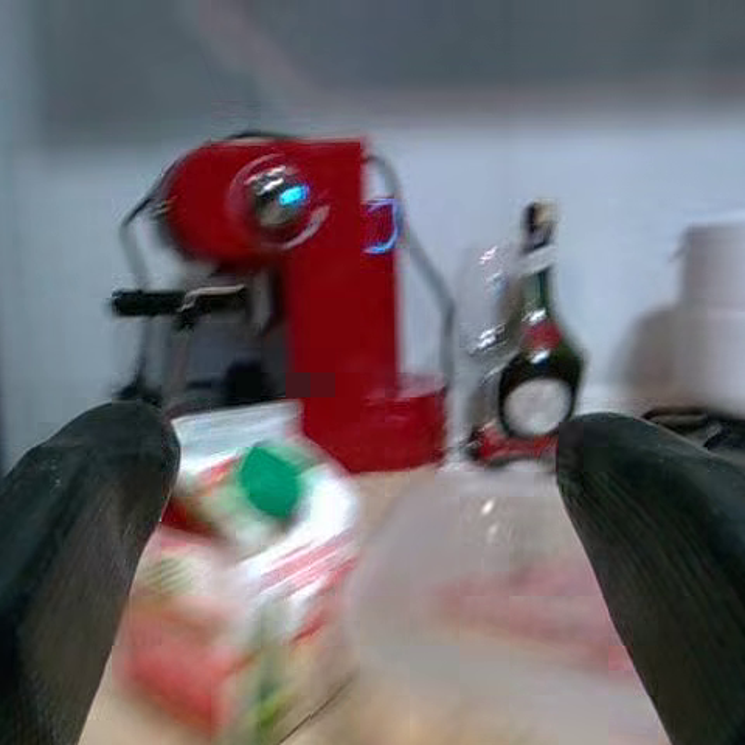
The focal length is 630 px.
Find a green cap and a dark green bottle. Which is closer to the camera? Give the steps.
Green cap: at (270, 472), depth ≈ 22.0 cm
Dark green bottle: at (539, 379), depth ≈ 61.2 cm
Compare the depths: 22.0 < 61.2
Closer: green cap
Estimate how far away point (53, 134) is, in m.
0.79
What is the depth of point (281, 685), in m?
0.21
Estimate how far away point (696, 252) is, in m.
0.57
